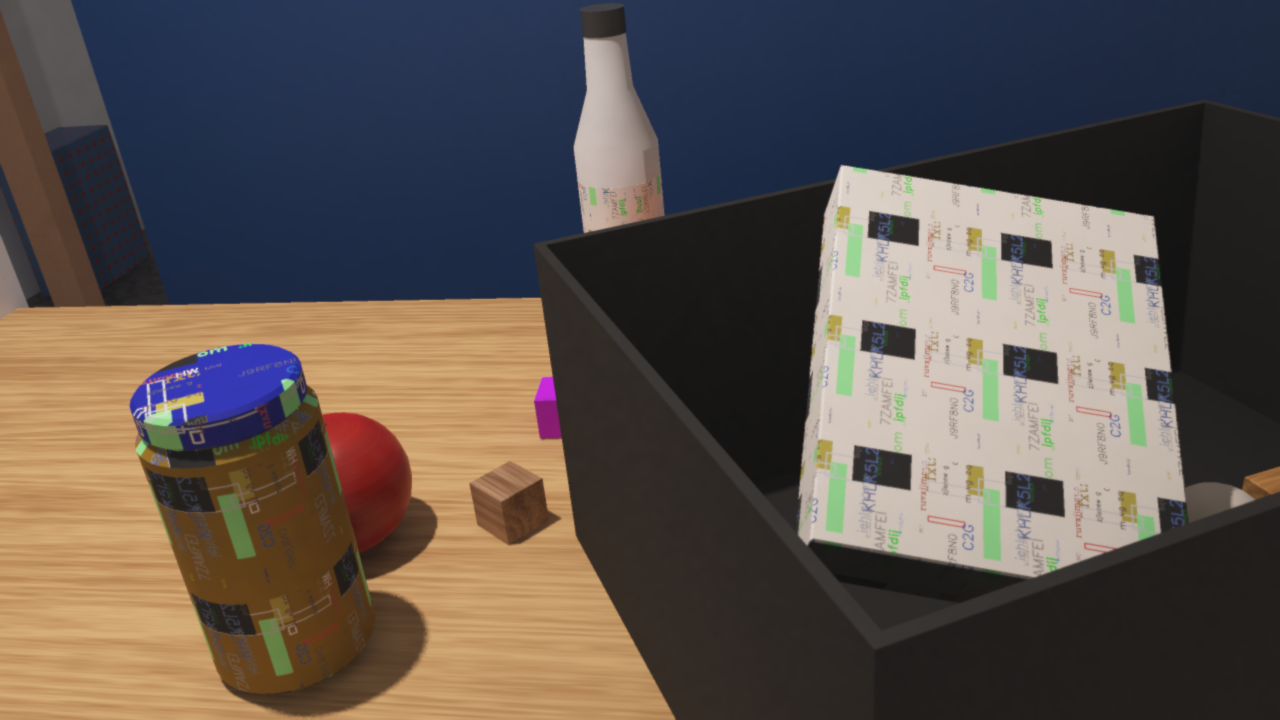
Does the block at x=509, y=502 lie farther from the camera than the jar at x=255, y=515? Yes or no? Yes.
what is distance between the block at x=509, y=502 and the box at x=983, y=388
In inches, please. 10.8
what is distance of the box at x=983, y=388 to the camera
In inches, please. 15.0
How far are the jar at x=255, y=515 and the spot at pixel x=931, y=605 from each other, in inches? 12.1
